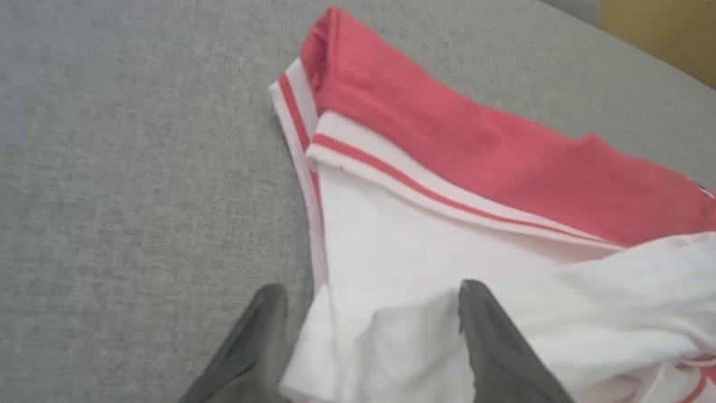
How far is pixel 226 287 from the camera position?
0.392ft

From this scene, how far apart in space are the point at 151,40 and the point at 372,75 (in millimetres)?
79

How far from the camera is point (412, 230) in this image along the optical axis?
138 mm

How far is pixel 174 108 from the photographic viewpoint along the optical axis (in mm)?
147

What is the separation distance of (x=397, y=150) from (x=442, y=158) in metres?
0.017

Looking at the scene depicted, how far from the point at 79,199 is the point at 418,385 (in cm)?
10.0

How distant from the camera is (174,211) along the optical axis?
0.126 meters

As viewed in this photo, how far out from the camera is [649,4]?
607mm

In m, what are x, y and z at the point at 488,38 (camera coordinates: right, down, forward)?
(0.074, -0.092, 0.262)

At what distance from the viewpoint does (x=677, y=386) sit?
0.435ft

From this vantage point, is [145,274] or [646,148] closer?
[145,274]

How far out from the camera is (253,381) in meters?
0.076

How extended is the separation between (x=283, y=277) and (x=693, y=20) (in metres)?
0.675

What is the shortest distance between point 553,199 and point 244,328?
0.406 ft

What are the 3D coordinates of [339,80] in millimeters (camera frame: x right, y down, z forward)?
(-6, -37, 141)

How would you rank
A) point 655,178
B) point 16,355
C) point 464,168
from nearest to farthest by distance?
point 16,355
point 464,168
point 655,178

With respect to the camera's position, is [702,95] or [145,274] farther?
[702,95]

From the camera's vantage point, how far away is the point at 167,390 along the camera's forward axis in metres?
0.101

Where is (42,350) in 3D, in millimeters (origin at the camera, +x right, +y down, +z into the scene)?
(-71, 33, 96)

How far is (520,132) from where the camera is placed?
17.0cm

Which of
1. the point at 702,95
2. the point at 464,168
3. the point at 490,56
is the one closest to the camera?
the point at 464,168

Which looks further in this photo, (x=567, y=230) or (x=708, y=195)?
(x=708, y=195)

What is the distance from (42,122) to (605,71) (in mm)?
322
